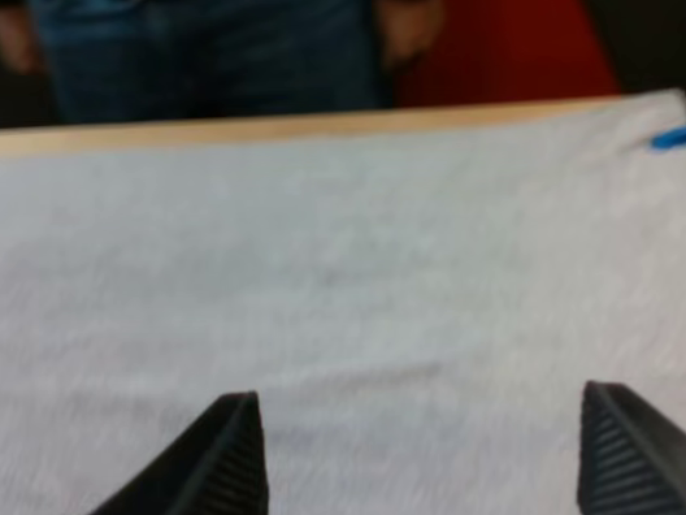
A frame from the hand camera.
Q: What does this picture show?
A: A slightly blurry view of a table covered in pale cloth, with two dark gripper fingers at the bottom, a bit of something blue at the right edge, and a person in blue jeans beyond the table.
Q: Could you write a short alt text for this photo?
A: A gripper's dark ridged fingers above a pale cloth, with someone in the background.
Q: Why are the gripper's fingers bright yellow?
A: They aren't yellow; they're dark grey or black.
Q: How far does the point at (216, 29) lie from the point of view of this shot, in cm? Answer in JSON.
A: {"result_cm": 82.4}
